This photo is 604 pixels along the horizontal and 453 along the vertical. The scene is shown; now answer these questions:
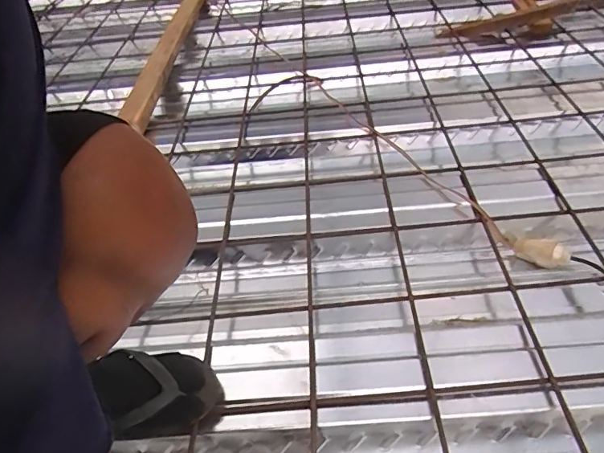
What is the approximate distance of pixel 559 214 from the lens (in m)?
0.797

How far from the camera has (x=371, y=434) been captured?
58.4 centimetres

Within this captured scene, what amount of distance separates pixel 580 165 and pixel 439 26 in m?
1.004

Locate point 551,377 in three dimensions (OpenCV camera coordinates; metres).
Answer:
(0.316, 0.192, 0.570)

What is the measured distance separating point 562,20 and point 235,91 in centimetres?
127.1

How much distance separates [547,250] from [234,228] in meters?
0.559

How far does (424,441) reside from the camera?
22.90 inches

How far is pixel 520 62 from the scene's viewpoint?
1.357 m

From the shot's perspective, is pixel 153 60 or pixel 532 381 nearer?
pixel 532 381

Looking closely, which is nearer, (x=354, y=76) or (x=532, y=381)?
(x=532, y=381)

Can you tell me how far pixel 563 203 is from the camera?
819 mm

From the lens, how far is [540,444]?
0.565 meters

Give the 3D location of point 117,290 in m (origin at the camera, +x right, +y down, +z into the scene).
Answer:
(-0.117, 0.041, 0.304)

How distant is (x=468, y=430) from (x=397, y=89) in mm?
1136

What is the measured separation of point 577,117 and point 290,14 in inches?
52.65

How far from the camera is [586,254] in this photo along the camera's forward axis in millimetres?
784

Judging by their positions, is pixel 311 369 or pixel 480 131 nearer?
pixel 311 369

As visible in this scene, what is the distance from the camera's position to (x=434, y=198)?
0.895 m

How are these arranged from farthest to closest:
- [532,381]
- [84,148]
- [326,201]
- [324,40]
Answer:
[324,40] > [326,201] > [532,381] > [84,148]

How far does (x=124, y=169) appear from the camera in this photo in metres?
0.290

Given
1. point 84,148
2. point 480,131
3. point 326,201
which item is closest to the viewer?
point 84,148

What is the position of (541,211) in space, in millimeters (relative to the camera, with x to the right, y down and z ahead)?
(432, -27, 814)

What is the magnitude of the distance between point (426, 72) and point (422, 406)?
115.4 centimetres
